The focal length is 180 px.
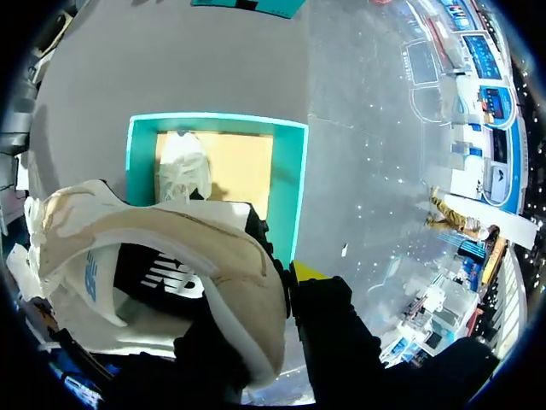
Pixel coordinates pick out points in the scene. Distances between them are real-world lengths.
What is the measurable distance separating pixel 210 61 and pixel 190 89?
86 mm

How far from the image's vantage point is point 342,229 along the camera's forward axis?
0.57 metres

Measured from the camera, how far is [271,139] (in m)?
0.41

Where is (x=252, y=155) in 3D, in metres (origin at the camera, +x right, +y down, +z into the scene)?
(-0.055, -0.096, 0.408)

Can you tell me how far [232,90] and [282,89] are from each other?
0.419 feet

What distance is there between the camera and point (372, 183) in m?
0.58

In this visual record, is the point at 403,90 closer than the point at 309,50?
No

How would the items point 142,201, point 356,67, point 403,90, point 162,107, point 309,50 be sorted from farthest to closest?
1. point 403,90
2. point 356,67
3. point 309,50
4. point 162,107
5. point 142,201

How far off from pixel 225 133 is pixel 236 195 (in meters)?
0.14

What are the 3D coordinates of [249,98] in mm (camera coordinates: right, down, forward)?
(-65, -232, 381)

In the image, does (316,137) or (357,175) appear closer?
(316,137)

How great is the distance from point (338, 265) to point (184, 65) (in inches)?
30.62

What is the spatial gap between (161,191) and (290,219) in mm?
248

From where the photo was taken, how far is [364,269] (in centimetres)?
68.4

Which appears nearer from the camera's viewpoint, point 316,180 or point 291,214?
point 291,214

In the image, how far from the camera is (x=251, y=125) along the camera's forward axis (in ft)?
1.01

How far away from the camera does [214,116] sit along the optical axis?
0.24m

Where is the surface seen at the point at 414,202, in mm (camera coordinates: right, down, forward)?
(702, 27, 733)

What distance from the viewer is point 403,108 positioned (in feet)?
1.90

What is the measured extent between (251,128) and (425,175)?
954 mm

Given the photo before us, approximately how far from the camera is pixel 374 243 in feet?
2.17

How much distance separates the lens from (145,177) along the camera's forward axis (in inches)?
11.39

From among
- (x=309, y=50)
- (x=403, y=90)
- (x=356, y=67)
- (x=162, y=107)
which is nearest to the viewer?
(x=162, y=107)
